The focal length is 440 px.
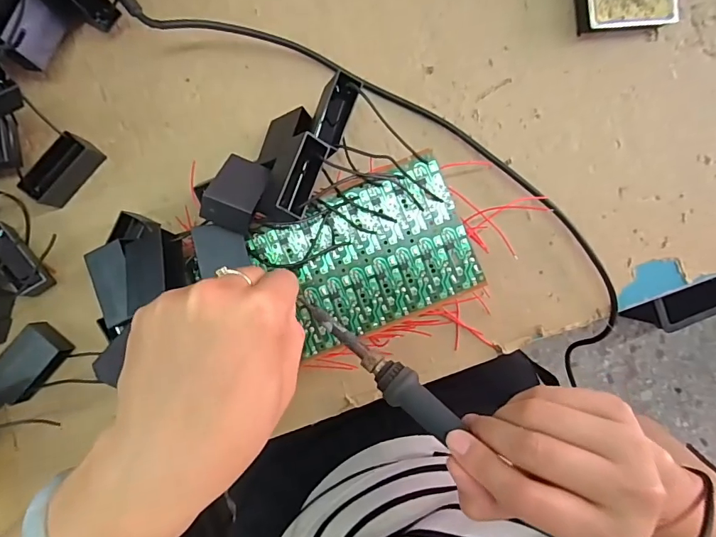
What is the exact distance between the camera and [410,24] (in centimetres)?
32.9

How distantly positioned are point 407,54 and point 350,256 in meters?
0.165

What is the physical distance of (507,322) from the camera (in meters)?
0.342

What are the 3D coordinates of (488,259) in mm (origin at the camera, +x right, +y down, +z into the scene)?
(100, -7, 342)

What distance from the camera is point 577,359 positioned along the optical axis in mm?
1163

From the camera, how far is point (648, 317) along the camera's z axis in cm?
100.7

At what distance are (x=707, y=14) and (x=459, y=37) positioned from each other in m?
0.204

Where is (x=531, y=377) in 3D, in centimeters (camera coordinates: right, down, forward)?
(20.3, 12.7, 51.8)

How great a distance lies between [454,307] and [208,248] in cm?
18.5

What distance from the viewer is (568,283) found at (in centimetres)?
34.7

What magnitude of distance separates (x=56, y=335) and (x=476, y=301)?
30.0 cm

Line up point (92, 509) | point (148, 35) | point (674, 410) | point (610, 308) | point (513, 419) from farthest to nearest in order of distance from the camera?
1. point (674, 410)
2. point (610, 308)
3. point (148, 35)
4. point (513, 419)
5. point (92, 509)

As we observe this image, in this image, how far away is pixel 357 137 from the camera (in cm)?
33.2

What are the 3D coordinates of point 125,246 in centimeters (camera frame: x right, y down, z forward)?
(-14.0, -1.3, 26.7)

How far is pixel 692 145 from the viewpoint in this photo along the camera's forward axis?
1.169 ft

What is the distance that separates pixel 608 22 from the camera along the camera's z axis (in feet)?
1.079

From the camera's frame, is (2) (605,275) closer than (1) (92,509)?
No

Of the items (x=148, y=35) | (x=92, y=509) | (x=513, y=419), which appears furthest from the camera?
(x=148, y=35)

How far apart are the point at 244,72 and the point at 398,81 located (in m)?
0.114

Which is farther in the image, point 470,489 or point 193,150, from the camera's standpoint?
point 193,150

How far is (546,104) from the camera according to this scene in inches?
13.59

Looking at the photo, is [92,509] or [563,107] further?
[563,107]

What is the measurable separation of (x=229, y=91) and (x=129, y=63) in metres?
0.072
